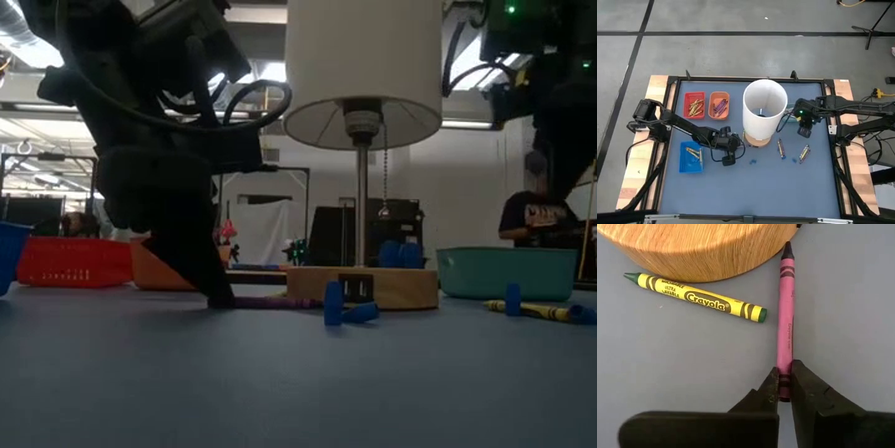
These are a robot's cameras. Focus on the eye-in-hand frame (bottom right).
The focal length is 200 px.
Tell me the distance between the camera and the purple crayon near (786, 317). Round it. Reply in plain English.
Looks like 11 centimeters.
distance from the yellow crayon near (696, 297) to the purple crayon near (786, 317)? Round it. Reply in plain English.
About 5 centimeters apart.
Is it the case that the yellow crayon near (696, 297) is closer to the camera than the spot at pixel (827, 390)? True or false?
False
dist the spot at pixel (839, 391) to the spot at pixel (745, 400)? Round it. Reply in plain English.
That's roughly 7 centimeters.
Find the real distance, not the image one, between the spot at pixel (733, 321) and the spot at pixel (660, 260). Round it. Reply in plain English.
Somewhere around 5 centimeters.
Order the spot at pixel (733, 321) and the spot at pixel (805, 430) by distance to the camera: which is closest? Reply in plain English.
The spot at pixel (805, 430), by the look of it.
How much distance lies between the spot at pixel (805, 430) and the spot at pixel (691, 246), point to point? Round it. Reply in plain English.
About 9 centimeters apart.
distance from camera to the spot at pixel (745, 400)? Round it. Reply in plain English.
The spot at pixel (745, 400) sits about 6 centimeters away.
